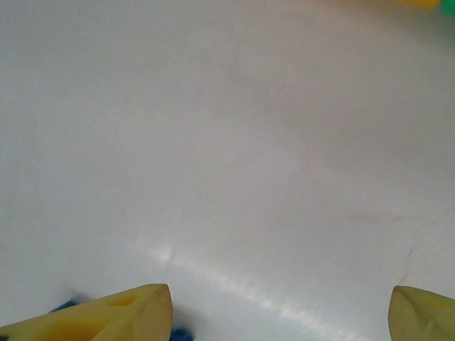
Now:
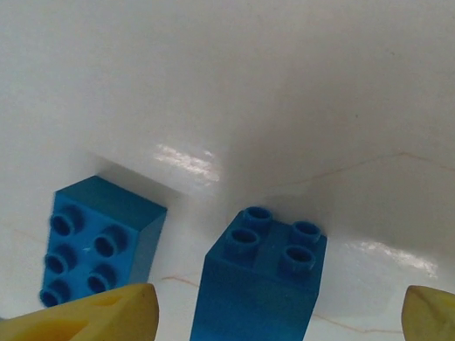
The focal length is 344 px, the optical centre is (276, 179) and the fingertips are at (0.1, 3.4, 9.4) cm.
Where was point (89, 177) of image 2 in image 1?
[66, 302]
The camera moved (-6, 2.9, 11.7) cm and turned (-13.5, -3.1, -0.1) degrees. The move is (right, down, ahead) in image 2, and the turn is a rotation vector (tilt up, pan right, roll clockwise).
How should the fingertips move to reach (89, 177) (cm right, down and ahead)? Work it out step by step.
Match in image 1: (66, 302)
Lens distortion: too large to triangulate
Depth ≈ 13.0 cm
Right of the camera = (x − centre x) × depth ÷ focal length = (89 − 276) × 13.0 ÷ 344 = -7.1 cm
Down from the camera = (y − centre y) × depth ÷ focal length = (177 − 179) × 13.0 ÷ 344 = -0.1 cm
Offset = (right, down, depth) − fingertips = (-7.1, -0.1, 13.0) − (0.1, 3.4, 9.4) = (-7.2, -3.5, 3.6) cm
Between the fingers? no
